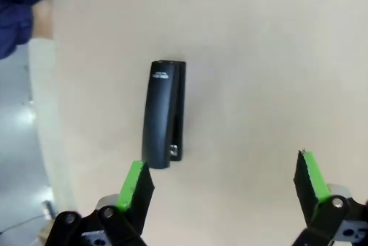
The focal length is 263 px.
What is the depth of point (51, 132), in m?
1.36
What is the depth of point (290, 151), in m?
0.29
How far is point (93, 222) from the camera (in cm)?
9.1
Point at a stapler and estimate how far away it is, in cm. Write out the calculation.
Location: (164, 112)
Opposite edges: (161, 169), (165, 60)
Size in pixels = sqrt((165 - 161)^2 + (169 - 60)^2) = 109 px
Actual size: about 11.3 cm
Depth = focal length * actual size / size in pixels = 263 * 11.3 / 109 = 27.3 cm
